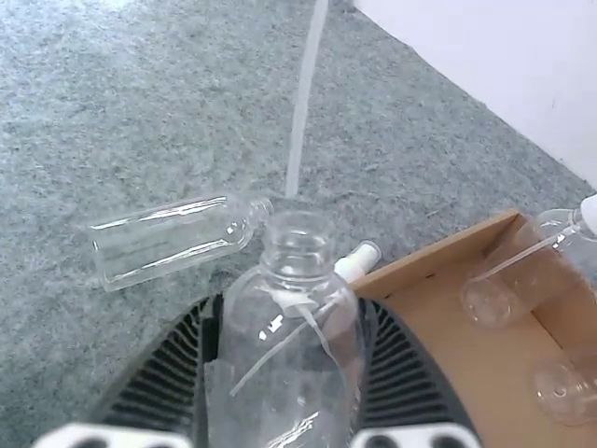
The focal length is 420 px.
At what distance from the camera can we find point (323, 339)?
0.428ft

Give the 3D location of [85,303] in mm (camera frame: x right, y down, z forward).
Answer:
(-127, 45, 242)

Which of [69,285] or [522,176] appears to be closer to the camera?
[69,285]

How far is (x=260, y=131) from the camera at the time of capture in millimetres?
351

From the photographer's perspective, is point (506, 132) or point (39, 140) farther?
point (506, 132)

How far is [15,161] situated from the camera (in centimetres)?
28.1

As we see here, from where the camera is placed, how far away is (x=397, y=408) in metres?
0.09

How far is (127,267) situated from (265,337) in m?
0.17

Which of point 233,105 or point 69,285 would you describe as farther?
point 233,105

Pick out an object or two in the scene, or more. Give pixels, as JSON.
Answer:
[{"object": "open-necked clear plastic bottle", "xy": [294, 253]}]

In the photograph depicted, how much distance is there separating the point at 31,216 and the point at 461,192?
1.119 ft

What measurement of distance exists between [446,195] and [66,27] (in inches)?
14.26

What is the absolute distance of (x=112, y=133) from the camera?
309 mm

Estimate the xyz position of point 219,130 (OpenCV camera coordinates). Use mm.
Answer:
(-70, -76, 338)

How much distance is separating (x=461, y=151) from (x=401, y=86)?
99 millimetres

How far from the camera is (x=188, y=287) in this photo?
26.4cm

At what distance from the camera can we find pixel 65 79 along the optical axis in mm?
327

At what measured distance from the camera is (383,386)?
0.09 m
